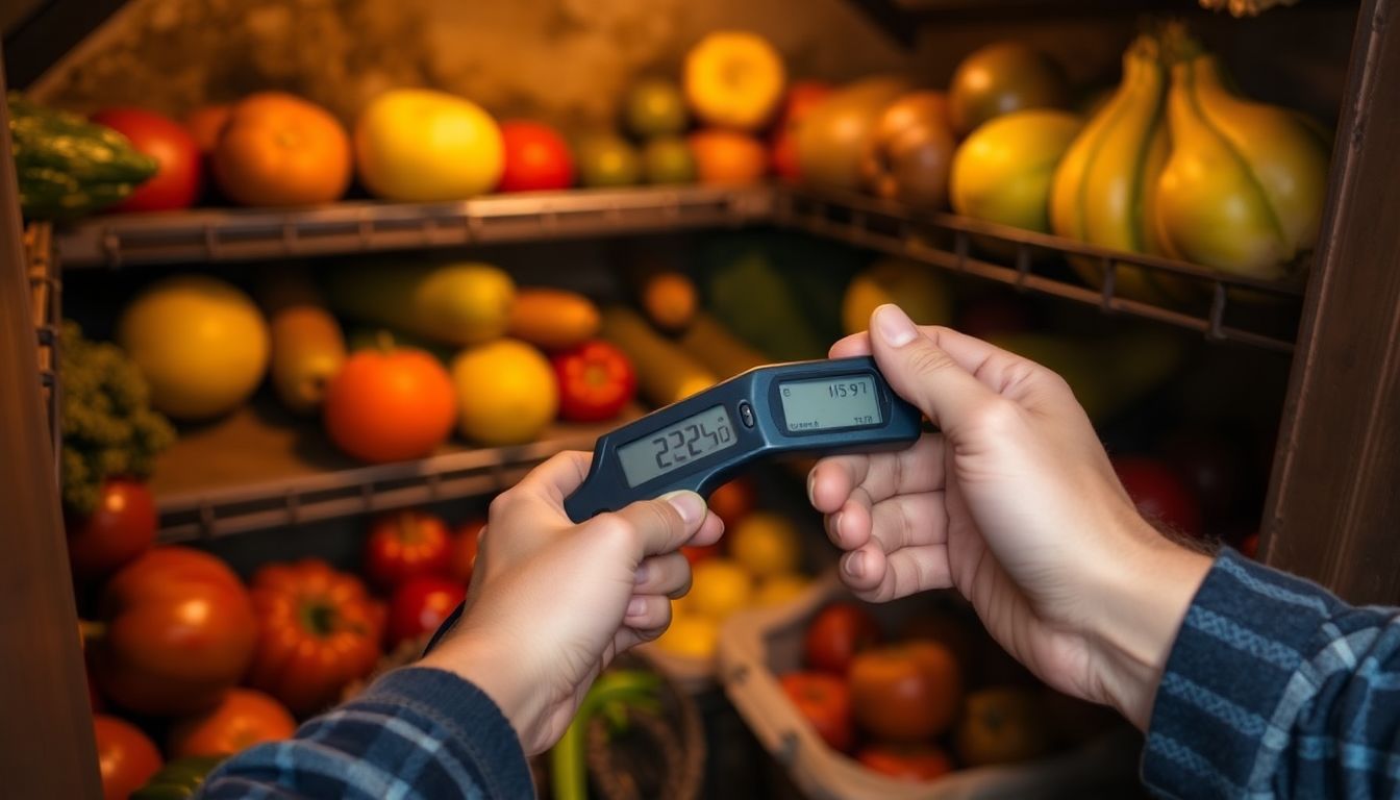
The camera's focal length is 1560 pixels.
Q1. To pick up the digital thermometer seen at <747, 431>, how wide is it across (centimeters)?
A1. Around 3.7 centimeters

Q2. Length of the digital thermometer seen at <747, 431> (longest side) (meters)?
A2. Around 0.150 meters

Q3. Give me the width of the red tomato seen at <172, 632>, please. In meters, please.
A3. Around 0.096 meters

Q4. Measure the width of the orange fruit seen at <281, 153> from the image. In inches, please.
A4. Around 3.5 inches

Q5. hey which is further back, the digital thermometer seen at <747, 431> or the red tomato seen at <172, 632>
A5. The red tomato

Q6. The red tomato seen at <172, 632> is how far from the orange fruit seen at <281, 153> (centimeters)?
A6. Around 32.2 centimeters

